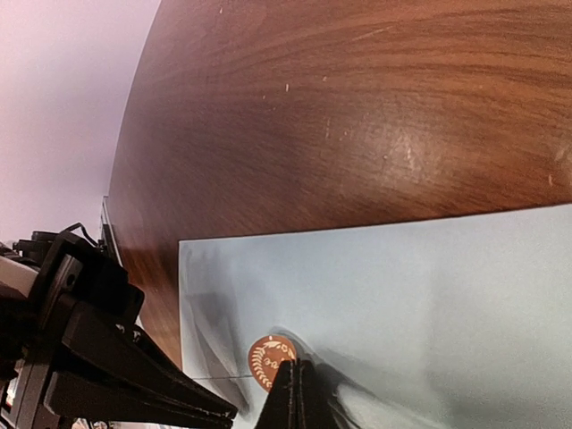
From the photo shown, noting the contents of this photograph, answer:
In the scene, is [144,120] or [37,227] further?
[37,227]

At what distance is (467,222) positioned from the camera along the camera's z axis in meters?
0.063

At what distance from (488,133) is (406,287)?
0.044 metres

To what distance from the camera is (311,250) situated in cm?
10.0

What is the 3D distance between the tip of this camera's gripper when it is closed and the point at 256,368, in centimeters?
2.0

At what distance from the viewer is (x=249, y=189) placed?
132 millimetres

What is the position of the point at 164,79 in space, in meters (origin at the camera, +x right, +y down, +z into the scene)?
(-0.129, -0.136, 0.273)

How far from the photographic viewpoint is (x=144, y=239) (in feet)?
0.857

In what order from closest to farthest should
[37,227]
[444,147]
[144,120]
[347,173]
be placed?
[444,147], [347,173], [144,120], [37,227]

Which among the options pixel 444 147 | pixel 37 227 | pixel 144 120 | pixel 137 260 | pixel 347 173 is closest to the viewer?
pixel 444 147

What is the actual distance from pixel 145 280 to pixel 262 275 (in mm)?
191

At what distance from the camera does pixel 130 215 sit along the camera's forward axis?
0.321 m

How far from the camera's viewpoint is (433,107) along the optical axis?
7.1cm

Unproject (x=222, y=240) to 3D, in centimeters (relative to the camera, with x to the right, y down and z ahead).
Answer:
(-3.3, 1.4, 14.4)

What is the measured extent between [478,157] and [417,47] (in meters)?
0.038

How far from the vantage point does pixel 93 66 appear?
0.428 metres

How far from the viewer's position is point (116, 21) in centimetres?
41.6

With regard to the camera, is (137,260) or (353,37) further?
(137,260)

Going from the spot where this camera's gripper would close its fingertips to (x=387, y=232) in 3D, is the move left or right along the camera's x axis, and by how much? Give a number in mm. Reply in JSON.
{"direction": "right", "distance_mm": 25}

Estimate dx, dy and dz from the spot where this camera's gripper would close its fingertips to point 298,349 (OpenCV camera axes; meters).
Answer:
(0.001, -0.007, 0.007)

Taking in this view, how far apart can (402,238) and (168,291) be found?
0.182 meters

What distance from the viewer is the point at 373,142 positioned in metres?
0.086

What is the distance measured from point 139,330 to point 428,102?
6.30 inches

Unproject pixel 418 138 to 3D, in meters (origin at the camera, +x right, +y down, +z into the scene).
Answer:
(0.034, -0.020, 0.074)

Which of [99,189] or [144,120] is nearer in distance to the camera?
[144,120]

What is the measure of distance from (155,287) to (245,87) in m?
0.173

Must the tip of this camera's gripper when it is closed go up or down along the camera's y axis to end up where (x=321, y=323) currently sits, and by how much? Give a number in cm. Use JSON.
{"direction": "up", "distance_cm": 1.9}
